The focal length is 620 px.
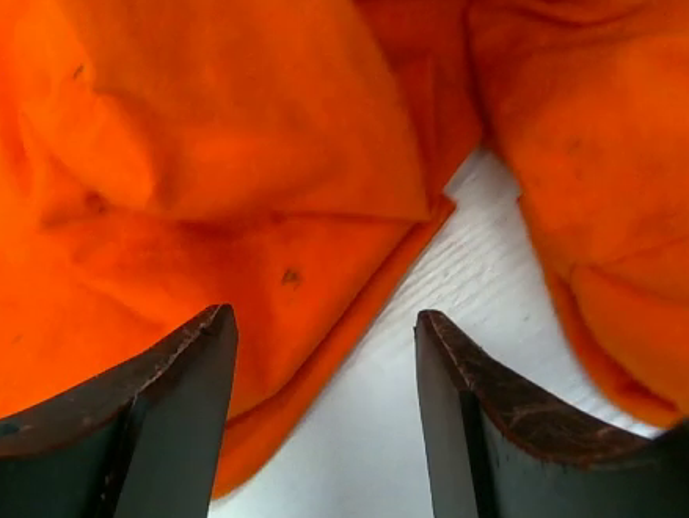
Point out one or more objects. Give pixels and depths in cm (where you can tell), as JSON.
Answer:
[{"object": "table", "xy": [372, 498], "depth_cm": 18.5}, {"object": "orange shirt", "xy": [168, 107]}]

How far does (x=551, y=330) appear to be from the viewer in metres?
0.180

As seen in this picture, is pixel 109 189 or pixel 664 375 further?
pixel 109 189

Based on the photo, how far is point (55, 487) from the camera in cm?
6.1

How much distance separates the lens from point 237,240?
7.91 inches

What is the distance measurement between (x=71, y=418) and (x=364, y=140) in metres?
0.107

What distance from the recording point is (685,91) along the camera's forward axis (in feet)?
0.479

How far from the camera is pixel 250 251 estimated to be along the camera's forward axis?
0.651 feet

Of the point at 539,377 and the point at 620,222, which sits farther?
the point at 539,377

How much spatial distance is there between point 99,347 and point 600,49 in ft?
0.579

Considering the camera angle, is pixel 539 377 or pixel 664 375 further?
pixel 539 377

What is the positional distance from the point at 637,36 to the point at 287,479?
15.9 centimetres

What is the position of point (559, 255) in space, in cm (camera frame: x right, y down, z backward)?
(5.5, -0.1, -15.6)

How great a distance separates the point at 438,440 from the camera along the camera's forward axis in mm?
111

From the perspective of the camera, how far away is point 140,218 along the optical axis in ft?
0.684

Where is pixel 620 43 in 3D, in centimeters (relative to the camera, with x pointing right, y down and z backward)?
(7.0, -5.4, -15.4)

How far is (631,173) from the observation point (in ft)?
0.479

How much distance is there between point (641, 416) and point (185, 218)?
0.461 ft
